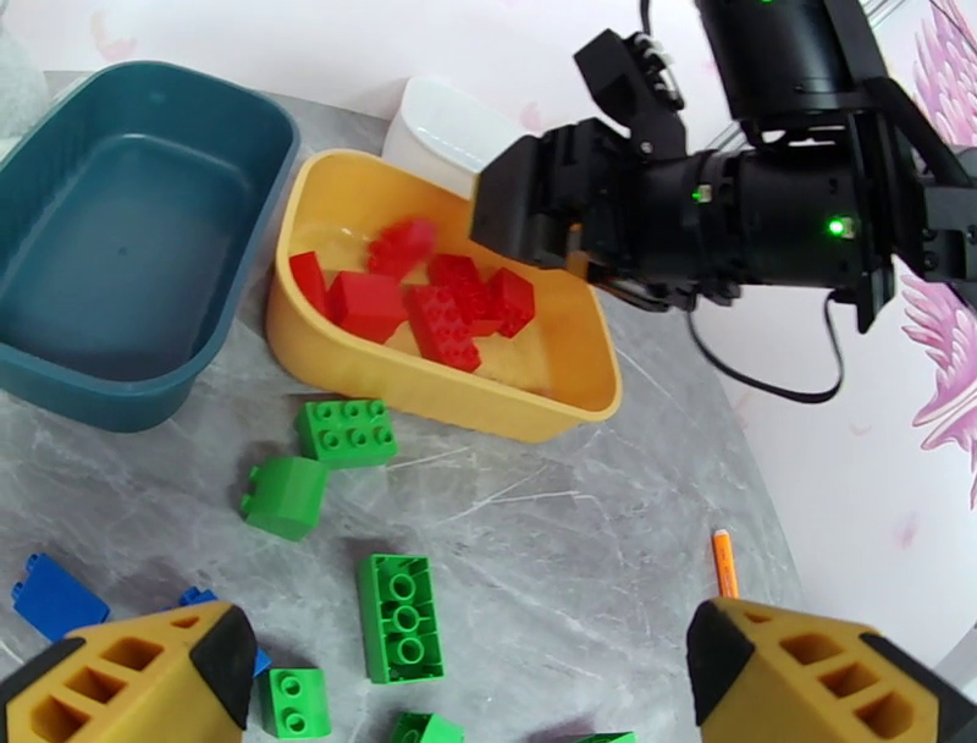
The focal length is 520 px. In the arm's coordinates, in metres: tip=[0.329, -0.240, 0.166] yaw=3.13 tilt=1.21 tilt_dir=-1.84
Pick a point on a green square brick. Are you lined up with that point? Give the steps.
Green square brick: at (347, 434)
Spot straight below the gripper: (296, 664)
Gap right in the image ≈ 0.014 m
Gap up in the image ≈ 0.120 m
Image right, in the arm's axes = (cos(yaw), sin(yaw)) = (cos(3.13), sin(3.13)) = (-1.000, 0.012)
Image up, in the arm's axes = (-sin(yaw), cos(yaw)) = (-0.012, -1.000)
Move = gap right * image right + gap up * image up = 0.014 * (-1.000, 0.012) + 0.120 * (-0.012, -1.000) = (-0.015, -0.120) m
Target = tip + move = (0.329, -0.240) + (-0.015, -0.120) = (0.314, -0.360) m
Distance to move = sqrt((-0.015)^2 + (-0.120)^2) = 0.121 m
Lined up (within 0.02 m)? 0.121 >= 0.02, so no
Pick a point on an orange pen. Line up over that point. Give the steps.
Orange pen: at (721, 540)
Spot straight below the gripper: (296, 664)
Gap right in the image ≈ 0.391 m
Gap up in the image ≈ 0.128 m
Image right, in the arm's axes = (cos(yaw), sin(yaw)) = (cos(3.13), sin(3.13)) = (-1.000, 0.012)
Image up, in the arm's axes = (-sin(yaw), cos(yaw)) = (-0.012, -1.000)
Move = gap right * image right + gap up * image up = 0.391 * (-1.000, 0.012) + 0.128 * (-0.012, -1.000) = (-0.393, -0.123) m
Target = tip + move = (0.329, -0.240) + (-0.393, -0.123) = (-0.064, -0.363) m
Distance to move = sqrt((-0.393)^2 + (-0.123)^2) = 0.412 m
Lined up already (within 0.02 m)? 0.412 >= 0.02, so no
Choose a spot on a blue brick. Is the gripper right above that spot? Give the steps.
Blue brick: at (66, 599)
Spot straight below the gripper: (296, 664)
Gap right in the image ≈ -0.103 m
Gap up in the image ≈ -0.001 m
Image right, in the arm's axes = (cos(yaw), sin(yaw)) = (cos(3.13), sin(3.13)) = (-1.000, 0.012)
Image up, in the arm's axes = (-sin(yaw), cos(yaw)) = (-0.012, -1.000)
Move = gap right * image right + gap up * image up = -0.103 * (-1.000, 0.012) + (-0.001) * (-0.012, -1.000) = (0.103, 0.000) m
Target = tip + move = (0.329, -0.240) + (0.103, 0.000) = (0.432, -0.240) m
Distance to move = sqrt(0.103^2 + 0.000^2) = 0.103 m
Lined up (within 0.02 m)? 0.103 >= 0.02, so no
